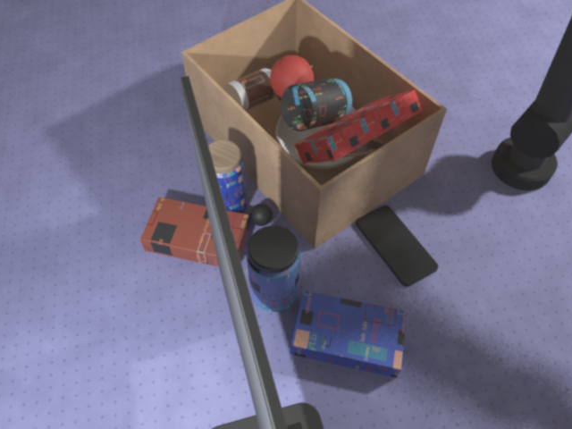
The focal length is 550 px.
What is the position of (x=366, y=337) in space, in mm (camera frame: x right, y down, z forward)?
(118, 180, 812)

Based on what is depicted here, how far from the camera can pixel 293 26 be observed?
1095 mm

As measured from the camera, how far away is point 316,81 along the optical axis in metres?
0.890

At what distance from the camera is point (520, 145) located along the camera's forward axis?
3.092 ft

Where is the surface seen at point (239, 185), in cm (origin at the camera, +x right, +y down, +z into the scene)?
(-7.6, -4.8, 90.1)

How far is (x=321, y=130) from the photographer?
0.891 m

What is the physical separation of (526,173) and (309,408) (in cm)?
55.8

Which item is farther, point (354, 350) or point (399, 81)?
point (399, 81)

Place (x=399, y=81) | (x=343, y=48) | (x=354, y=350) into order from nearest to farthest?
1. (x=354, y=350)
2. (x=399, y=81)
3. (x=343, y=48)

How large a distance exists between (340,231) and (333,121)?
0.186m

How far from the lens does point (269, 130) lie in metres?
1.082

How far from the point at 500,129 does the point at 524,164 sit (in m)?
0.132

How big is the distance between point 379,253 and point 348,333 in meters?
0.170

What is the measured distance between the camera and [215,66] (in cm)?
103.1

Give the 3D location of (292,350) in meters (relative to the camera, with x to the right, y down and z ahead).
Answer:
(0.010, 0.203, 0.820)

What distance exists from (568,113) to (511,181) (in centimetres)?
16.0

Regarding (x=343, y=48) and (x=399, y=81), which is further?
(x=343, y=48)

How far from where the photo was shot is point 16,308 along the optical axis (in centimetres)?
87.3

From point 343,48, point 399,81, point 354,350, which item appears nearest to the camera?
point 354,350

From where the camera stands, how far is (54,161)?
40.99 inches

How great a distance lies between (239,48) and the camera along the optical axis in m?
1.038

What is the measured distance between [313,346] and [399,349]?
125mm
